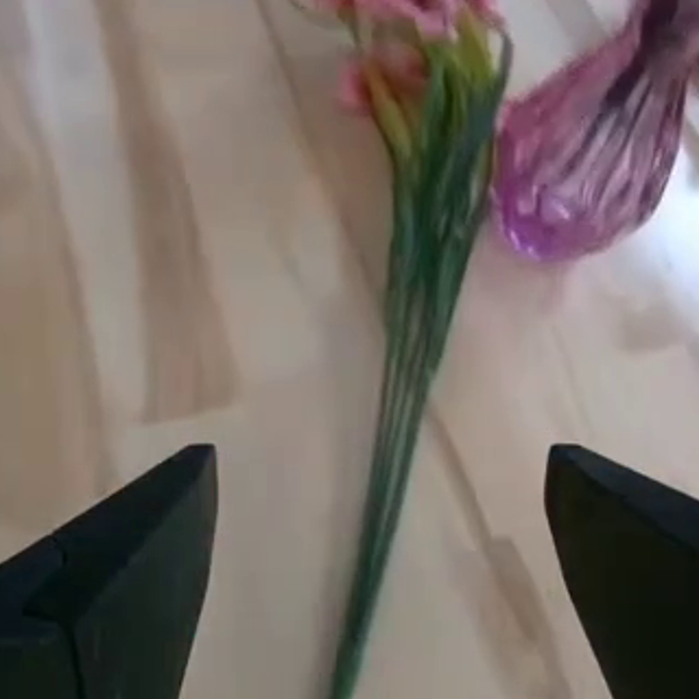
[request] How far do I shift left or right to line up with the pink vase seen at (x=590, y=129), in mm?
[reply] 72 mm to the right.
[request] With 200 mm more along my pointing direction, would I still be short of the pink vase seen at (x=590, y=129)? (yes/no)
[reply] No.
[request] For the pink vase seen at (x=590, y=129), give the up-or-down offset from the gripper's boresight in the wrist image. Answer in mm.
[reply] 45 mm up.
